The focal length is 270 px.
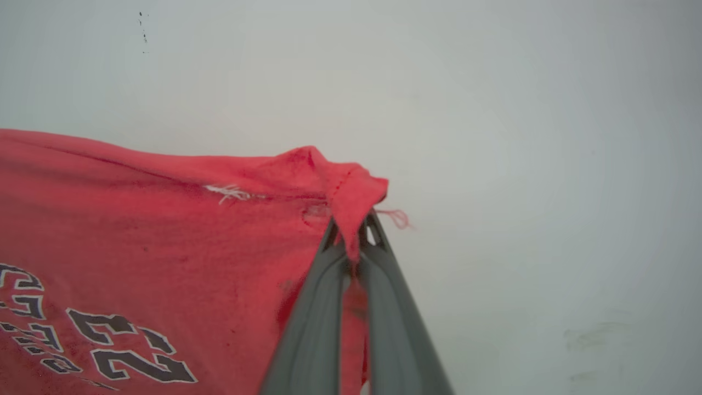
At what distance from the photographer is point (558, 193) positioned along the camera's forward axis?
30.9 centimetres

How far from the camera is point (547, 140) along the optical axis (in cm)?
30.9

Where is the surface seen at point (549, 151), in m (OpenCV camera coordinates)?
(0.234, -0.051, 0.310)

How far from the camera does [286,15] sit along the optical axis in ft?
0.965

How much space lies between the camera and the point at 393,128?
12.19 inches

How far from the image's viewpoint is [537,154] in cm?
30.8

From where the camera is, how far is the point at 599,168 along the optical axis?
12.45 inches

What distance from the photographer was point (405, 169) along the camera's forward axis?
314 mm

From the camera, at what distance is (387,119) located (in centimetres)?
30.8

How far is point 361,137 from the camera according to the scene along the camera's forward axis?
31.2 cm
